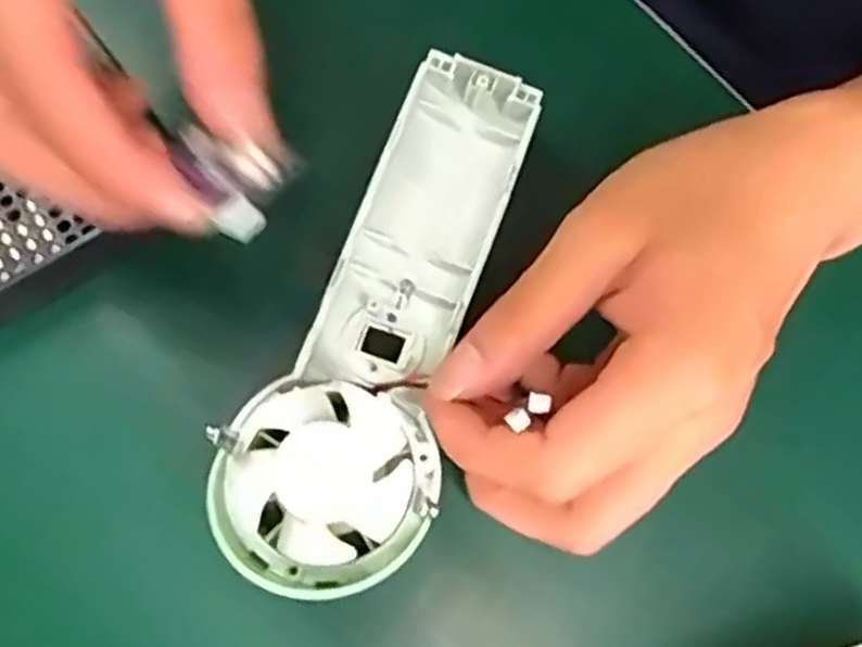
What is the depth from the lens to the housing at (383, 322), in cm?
25.6
